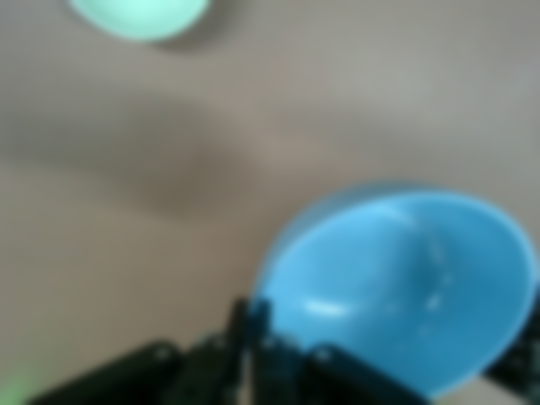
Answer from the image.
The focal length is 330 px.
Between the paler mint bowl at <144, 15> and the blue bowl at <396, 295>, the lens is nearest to the blue bowl.
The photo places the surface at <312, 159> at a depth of 39.7cm.
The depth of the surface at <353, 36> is 34.6cm.
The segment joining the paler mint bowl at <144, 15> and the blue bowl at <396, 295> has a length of 31.2cm.
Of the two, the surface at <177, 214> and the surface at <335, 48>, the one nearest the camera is the surface at <335, 48>.
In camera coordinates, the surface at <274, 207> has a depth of 41.6cm.
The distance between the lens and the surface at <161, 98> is 34.6cm.
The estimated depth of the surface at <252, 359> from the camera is 11.0cm.
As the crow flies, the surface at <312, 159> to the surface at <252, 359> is 31.1cm.
